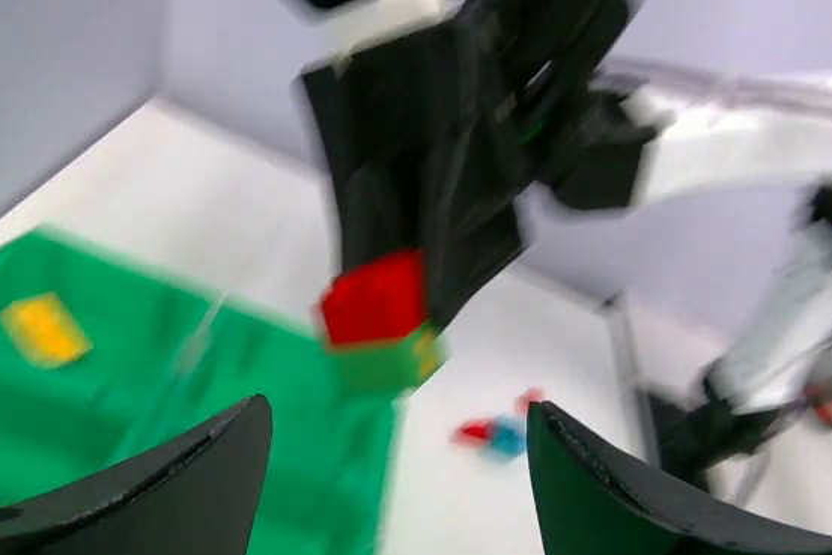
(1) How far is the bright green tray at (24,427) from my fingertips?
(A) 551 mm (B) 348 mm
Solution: (B) 348 mm
